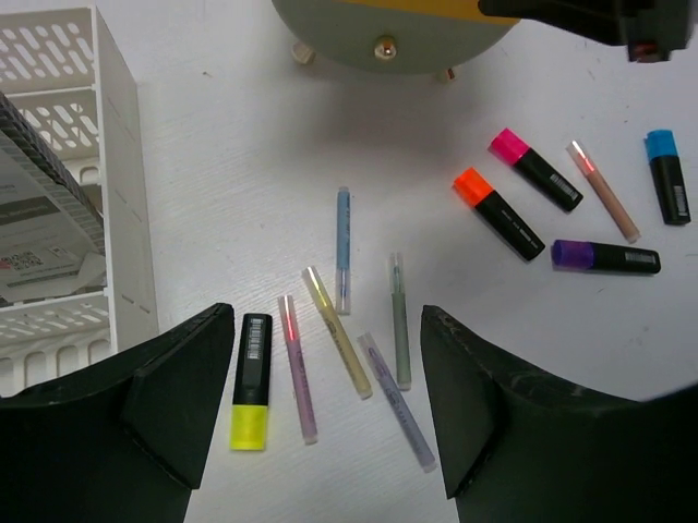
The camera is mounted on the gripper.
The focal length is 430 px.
After a 6.2 inches push forward along its pointing axis, is the end effector still shy of the orange marker at (471, 185)? (yes/no)
Answer:
yes
How much do the fingers need to go left or right to get in line with the orange marker at (471, 185)? Tell me briefly.
Answer:
Looks like 5.1 inches to the right.
